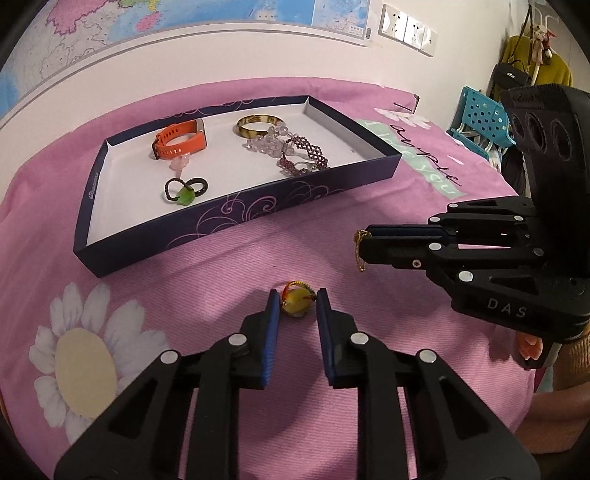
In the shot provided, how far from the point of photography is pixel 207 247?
14.8 centimetres

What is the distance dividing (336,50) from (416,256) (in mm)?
450

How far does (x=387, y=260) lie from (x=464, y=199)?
8.06 inches

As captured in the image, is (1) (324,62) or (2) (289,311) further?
(1) (324,62)

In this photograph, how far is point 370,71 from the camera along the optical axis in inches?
15.95

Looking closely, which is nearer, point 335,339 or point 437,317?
point 335,339

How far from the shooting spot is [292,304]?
0.120m

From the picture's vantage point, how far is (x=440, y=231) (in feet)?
0.370

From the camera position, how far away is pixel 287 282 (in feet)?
0.455

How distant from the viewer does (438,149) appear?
0.317 m

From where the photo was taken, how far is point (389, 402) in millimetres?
47

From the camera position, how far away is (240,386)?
65 millimetres

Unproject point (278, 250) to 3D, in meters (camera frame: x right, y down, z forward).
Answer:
(-0.012, 0.008, 0.153)

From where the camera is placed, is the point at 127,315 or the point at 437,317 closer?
the point at 127,315

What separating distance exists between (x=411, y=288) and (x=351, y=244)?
0.055m

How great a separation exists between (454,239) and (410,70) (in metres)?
0.613

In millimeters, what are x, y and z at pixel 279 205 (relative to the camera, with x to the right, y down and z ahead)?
(-13, -25, 171)

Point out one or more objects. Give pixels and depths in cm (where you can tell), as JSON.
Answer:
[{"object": "gold chain", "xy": [362, 236]}, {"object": "yellow bead charm", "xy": [294, 305], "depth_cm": 12.0}, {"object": "dark blue tray", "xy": [207, 233], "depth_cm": 15.1}, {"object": "garnet bead bracelet", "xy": [304, 155]}, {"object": "amber bangle", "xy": [256, 126]}, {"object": "blue basket", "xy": [479, 122]}]
